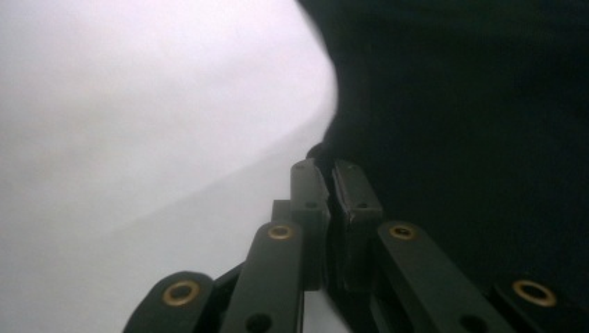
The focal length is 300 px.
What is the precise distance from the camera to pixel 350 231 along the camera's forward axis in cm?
7.8

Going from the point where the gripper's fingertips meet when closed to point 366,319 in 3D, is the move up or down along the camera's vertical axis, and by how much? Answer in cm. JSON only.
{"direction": "down", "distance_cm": 4.6}

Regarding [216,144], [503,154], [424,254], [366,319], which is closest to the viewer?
[424,254]

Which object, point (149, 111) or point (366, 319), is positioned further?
point (149, 111)

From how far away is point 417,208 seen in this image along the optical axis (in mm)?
131

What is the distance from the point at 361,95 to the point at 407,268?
0.361 ft

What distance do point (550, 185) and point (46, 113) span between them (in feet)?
0.770

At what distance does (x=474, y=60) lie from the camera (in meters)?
0.172

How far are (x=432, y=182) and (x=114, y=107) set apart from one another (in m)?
0.143

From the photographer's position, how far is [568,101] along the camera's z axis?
175 mm

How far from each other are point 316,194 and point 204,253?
0.159ft

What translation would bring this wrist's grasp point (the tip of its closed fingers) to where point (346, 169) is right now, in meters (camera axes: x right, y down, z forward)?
(0.008, -0.006, -0.009)

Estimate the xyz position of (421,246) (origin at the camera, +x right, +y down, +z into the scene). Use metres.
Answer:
(0.028, 0.018, 0.068)

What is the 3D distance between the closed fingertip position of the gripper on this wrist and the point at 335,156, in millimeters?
20

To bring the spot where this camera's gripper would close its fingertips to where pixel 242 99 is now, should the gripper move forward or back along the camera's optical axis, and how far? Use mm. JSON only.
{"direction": "forward", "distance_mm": 26}

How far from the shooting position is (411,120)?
15.3 cm

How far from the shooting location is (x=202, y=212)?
11.2 centimetres

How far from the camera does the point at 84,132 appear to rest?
4.60 inches

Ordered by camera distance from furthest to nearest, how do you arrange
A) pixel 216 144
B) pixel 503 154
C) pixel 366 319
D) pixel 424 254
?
pixel 503 154
pixel 216 144
pixel 366 319
pixel 424 254

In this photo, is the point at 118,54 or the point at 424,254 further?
the point at 118,54

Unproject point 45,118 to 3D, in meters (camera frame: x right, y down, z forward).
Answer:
(-0.097, -0.019, 0.116)

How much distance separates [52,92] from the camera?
4.79 inches

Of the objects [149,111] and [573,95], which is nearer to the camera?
[149,111]

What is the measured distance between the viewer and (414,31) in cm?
17.3

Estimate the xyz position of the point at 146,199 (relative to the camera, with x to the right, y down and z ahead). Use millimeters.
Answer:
(-55, 12, 110)

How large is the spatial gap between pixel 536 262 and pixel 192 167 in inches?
6.00

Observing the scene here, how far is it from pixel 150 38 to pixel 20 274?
110 mm
